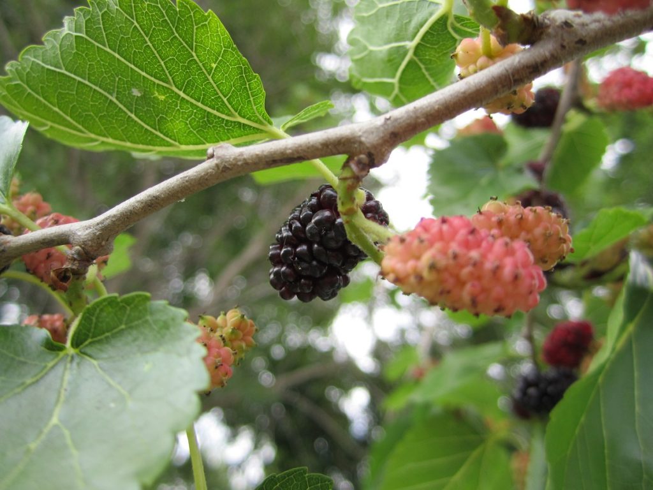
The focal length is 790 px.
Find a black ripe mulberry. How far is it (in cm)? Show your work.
Position in the image: (317, 247)
Edge pixels: (282, 296), (365, 191)
Size in pixels = sqrt((365 - 282)^2 + (296 - 191)^2) = 134 px
Actual size ≈ 2.0 cm
Distance from the camera = focal length * actual size / size in pixels = 790 * 2.0 / 134 = 11.8 cm
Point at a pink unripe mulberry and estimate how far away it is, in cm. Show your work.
Position in the image: (463, 267)
Edge pixels: (385, 249), (544, 286)
Size in pixels = sqrt((544 - 385)^2 + (286 - 249)^2) = 163 px
Actual size ≈ 1.9 cm
Distance from the camera = focal length * actual size / size in pixels = 790 * 1.9 / 163 = 9.2 cm
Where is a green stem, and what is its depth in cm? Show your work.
Position in the image: (314, 162)
Edge pixels: (272, 128), (337, 183)
Size in pixels = sqrt((337 - 272)^2 + (183 - 128)^2) = 85 px
Actual size ≈ 1.2 cm
Distance from the camera = focal length * actual size / size in pixels = 790 * 1.2 / 85 = 11.2 cm
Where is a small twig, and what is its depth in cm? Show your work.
Position in the image: (561, 113)
Edge pixels: (541, 185), (579, 58)
Size in pixels = sqrt((579 - 541)^2 + (185 - 58)^2) = 133 px
Actual size ≈ 3.0 cm
Distance from the camera = focal length * actual size / size in pixels = 790 * 3.0 / 133 = 17.8 cm
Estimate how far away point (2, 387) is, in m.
0.098
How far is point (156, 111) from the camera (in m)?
0.123
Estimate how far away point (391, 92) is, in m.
0.148
